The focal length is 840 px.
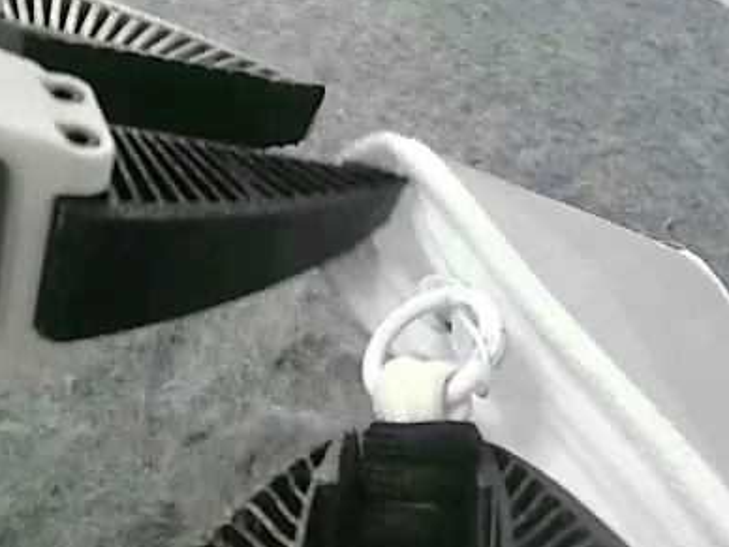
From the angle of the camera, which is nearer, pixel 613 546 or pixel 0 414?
pixel 613 546

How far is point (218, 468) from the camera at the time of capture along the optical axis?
0.271m

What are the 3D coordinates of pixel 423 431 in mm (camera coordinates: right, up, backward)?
(9, -24, -129)

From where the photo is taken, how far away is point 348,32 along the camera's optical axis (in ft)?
1.402

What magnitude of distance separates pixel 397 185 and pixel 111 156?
7.0 centimetres

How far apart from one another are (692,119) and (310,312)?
240 millimetres

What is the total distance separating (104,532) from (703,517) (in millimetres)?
181

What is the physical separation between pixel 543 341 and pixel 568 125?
0.268 metres

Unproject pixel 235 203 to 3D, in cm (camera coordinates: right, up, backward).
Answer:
(-1.9, 1.1, -13.2)

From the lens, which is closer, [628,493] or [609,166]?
[628,493]

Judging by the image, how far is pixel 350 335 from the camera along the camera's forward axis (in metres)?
0.301

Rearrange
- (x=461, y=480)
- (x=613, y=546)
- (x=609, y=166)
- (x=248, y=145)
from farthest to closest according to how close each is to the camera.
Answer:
1. (x=609, y=166)
2. (x=248, y=145)
3. (x=461, y=480)
4. (x=613, y=546)

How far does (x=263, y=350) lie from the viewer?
11.65 inches

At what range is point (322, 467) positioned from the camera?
0.423 ft

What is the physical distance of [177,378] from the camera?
28.9cm

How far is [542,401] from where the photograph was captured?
15.8 centimetres

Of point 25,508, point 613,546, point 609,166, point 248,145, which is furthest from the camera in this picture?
point 609,166

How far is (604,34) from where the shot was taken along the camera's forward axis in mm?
459

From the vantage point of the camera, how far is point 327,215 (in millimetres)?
149

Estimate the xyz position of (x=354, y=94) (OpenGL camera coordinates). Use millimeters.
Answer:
(-5, 83, -399)

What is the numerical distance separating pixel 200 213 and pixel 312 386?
171 millimetres

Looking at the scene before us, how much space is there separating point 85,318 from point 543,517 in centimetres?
6.6

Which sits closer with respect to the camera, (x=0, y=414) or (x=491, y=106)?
(x=0, y=414)
